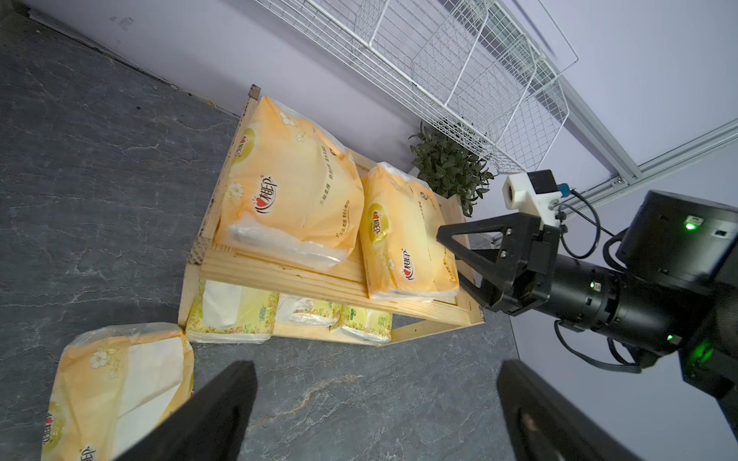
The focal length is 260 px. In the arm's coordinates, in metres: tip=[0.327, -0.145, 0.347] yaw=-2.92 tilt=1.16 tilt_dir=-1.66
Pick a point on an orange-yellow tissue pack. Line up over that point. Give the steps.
Orange-yellow tissue pack: at (293, 200)
Spot straight below the gripper: (218, 400)
Error right in the image ≈ -0.023 m (measured in the arm's xy plane; from this camera angle, the point appears right of the landing spot)
Error up in the image ≈ 0.114 m
Image right, in the arm's axes = (cos(yaw), sin(yaw)) = (cos(-2.92), sin(-2.92)) = (-0.976, -0.220)
Image up, in the arm's axes = (-sin(yaw), cos(yaw)) = (0.220, -0.976)
Move = error right * image right + error up * image up = -0.023 * (-0.976, -0.220) + 0.114 * (0.220, -0.976) = (0.048, -0.106) m
Goal = tip + move = (0.327, -0.145) + (0.048, -0.106) = (0.375, -0.251) m
Length of the move = sqrt(0.048^2 + (-0.106)^2) = 0.116 m
Lined up before moving (within 0.02 m)? 0.116 >= 0.02, so no
